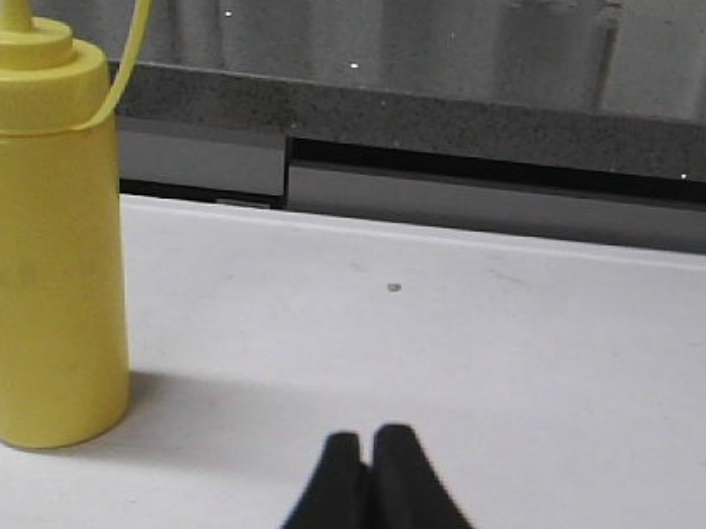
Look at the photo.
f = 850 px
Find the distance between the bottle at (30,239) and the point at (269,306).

Approximately 7.1 inches.

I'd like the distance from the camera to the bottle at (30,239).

Approximately 12.8 inches.

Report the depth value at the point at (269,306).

Approximately 19.1 inches.

